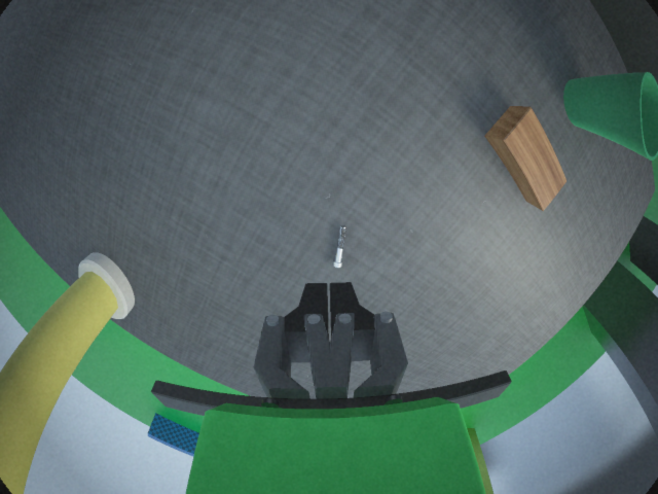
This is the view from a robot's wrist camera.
Question: Is the block at (527, 155) at less than 6 cm from the camera?
A: No
B: Yes
Answer: A

Question: Is the bolt at (339, 247) at less than 44 cm from the camera?
A: No
B: Yes
Answer: B

Question: Is point (162, 374) at less than 70 cm from the camera?
A: No
B: Yes
Answer: A

Question: Is point (224, 383) at less than 20 cm from the camera?
A: No
B: Yes
Answer: A

Question: Is point (338, 15) at less than 8 cm from the camera?
A: Yes
B: No
Answer: B

Question: Is point (445, 117) at less than 10 cm from the camera?
A: No
B: Yes
Answer: A

